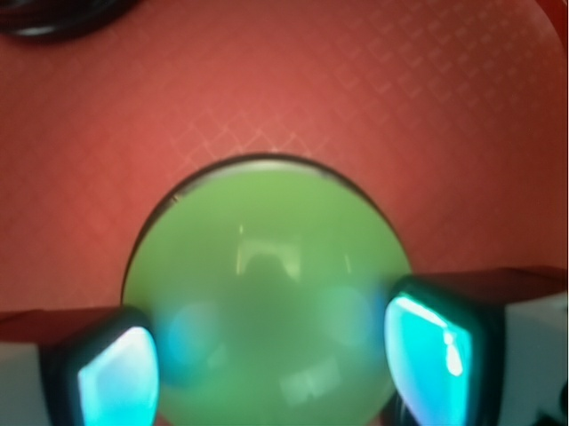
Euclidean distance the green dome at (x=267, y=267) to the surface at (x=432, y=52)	102 mm
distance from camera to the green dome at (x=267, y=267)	82 mm
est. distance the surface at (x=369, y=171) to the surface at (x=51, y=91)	117 mm
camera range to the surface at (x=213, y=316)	82 mm
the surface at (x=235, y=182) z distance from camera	81 mm
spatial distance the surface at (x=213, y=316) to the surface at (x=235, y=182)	38 mm
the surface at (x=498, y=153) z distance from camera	107 mm
